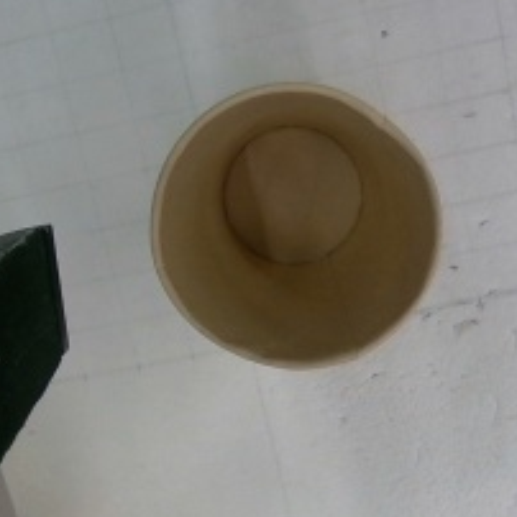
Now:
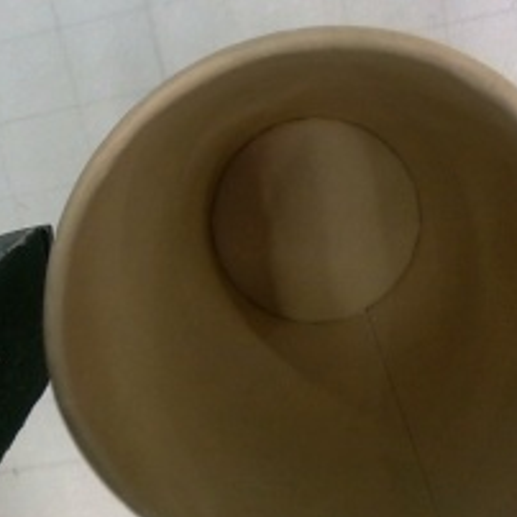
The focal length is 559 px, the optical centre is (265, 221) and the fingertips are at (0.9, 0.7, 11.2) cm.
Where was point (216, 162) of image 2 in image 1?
[226, 160]
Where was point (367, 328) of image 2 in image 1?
[327, 266]
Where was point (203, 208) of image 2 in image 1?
[218, 187]
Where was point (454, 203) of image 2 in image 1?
[376, 178]
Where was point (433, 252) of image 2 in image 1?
[369, 212]
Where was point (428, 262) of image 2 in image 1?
[367, 219]
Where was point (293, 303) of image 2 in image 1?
[280, 252]
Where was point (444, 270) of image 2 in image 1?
[373, 221]
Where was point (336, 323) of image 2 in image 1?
[308, 264]
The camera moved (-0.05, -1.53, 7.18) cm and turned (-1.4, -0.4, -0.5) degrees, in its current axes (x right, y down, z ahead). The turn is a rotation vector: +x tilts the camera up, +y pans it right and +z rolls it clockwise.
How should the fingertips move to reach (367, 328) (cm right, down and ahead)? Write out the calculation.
In image 1: (327, 266)
Lens distortion: small
Corrected for the turn = (327, 266) rotated by (1.4, 0.4, 0.5) degrees = (331, 253)
Disparity in y = 253 - 328 = -75 px
Pixels from centre = 253 - 221 = 32 px
Depth = (focal length * move down - pixels from centre * move ahead) / disparity = (559 * (-1.53) - 32 * 7.18) / (-75) = (-855.27 - 229.76) / (-75) = -1085.03 / (-75) = 14.5 cm
Right of the camera = (x - centre x) * depth / focal length = (367 - 265) * 14.5 / 559 = 2.6 cm
Down from the camera = (y - centre y) * depth / focal length = (328 - 221) * 14.5 / 559 = 2.8 cm
From the fingertips = (right, down, depth) - fingertips = (2.6, 2.8, 14.5) - (0.9, 0.7, 11.2) = (1.7, 2.1, 3.3) cm
Would the fingertips close on that exact spot? no
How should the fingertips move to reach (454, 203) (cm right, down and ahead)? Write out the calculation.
In image 1: (376, 178)
Lens distortion: small
Corrected for the turn = (376, 178) rotated by (1.4, 0.4, 0.5) degrees = (381, 165)
Disparity in x = 381 - 454 = -73 px
Pixels from centre = 381 - 265 = 116 px
Depth = (focal length * move right - pixels from centre * move ahead) / disparity = (559 * (-0.05) - 116 * 7.18) / (-73) = (-27.95 - 832.88) / (-73) = -860.83 / (-73) = 11.8 cm
Right of the camera = (x - centre x) * depth / focal length = (454 - 265) * 11.8 / 559 = 4.0 cm
Down from the camera = (y - centre y) * depth / focal length = (203 - 221) * 11.8 / 559 = -0.4 cm
From the fingertips = (right, down, depth) - fingertips = (4.0, -0.4, 11.8) - (0.9, 0.7, 11.2) = (3.1, -1.1, 0.6) cm
Would the fingertips close on that exact spot? maybe
